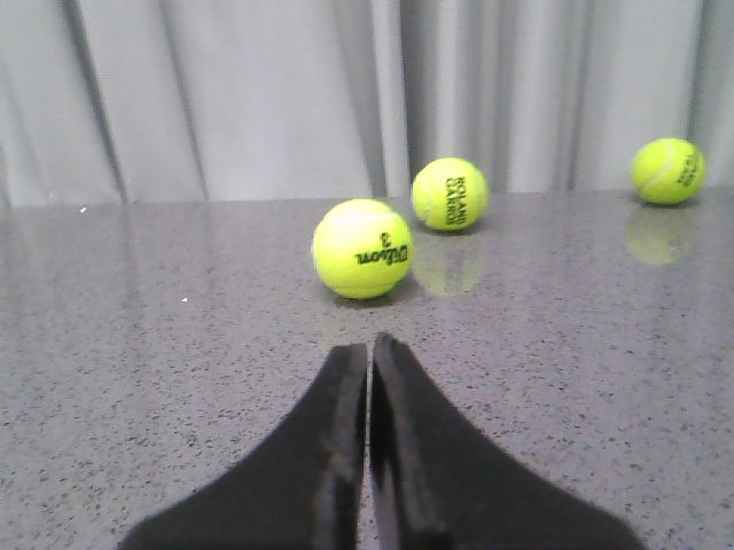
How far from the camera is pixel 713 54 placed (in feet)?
1.966

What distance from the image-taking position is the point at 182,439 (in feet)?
0.863

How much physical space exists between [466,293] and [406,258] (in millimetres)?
54

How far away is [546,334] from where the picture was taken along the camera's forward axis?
33.9cm

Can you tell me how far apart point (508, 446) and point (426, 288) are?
17.5 centimetres

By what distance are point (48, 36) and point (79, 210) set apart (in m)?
0.196

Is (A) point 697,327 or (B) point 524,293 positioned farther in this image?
(B) point 524,293

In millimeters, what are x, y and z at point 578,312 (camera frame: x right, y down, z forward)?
(136, 40, 364)

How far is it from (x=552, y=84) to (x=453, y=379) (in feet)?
1.413

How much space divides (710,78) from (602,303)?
0.385 meters

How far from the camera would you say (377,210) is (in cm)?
37.7

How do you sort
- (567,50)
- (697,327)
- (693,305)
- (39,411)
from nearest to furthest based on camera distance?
1. (39,411)
2. (697,327)
3. (693,305)
4. (567,50)

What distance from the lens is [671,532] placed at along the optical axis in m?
0.200

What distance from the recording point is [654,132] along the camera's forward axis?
2.048 feet

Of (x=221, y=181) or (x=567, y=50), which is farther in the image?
(x=221, y=181)

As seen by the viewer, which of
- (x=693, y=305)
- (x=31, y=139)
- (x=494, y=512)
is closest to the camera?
(x=494, y=512)

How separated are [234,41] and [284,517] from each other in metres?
0.617

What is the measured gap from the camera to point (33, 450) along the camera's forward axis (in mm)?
262

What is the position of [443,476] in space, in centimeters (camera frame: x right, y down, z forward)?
(0.9, 2.8, 7.0)

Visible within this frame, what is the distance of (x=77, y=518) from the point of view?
0.726 ft

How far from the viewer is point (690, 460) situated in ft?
0.765

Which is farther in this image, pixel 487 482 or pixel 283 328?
pixel 283 328

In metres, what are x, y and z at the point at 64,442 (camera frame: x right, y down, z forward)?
(-0.142, 0.091, 0.266)
